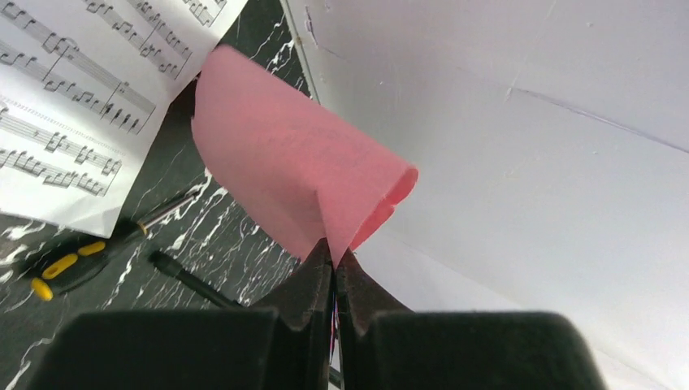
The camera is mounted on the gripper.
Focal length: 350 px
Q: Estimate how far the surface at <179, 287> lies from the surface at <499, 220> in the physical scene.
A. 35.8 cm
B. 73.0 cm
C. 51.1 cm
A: C.
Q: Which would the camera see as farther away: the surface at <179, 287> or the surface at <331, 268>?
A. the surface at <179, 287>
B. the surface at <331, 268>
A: A.
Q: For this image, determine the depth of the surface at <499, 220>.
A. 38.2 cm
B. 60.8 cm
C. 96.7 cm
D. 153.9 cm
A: B.
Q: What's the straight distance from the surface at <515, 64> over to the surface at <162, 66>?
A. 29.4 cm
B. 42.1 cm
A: A.
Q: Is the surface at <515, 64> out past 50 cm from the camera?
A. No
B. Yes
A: A.
